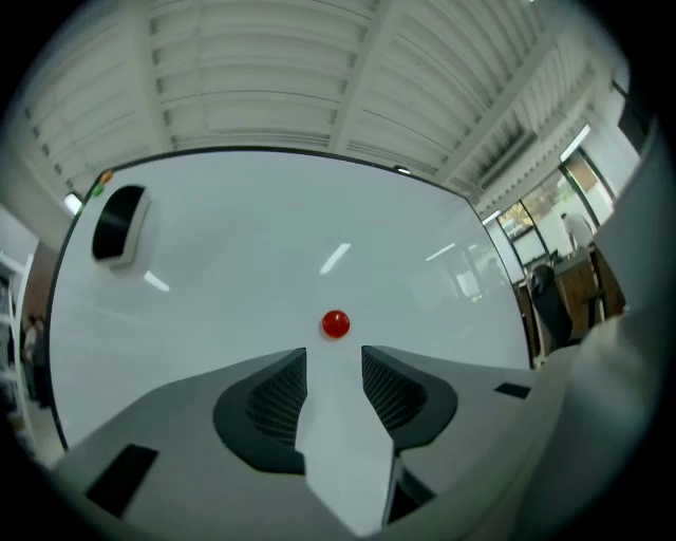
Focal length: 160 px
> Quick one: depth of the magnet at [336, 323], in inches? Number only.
6.5
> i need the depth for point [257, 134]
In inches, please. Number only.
41.9
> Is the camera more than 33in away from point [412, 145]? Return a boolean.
true
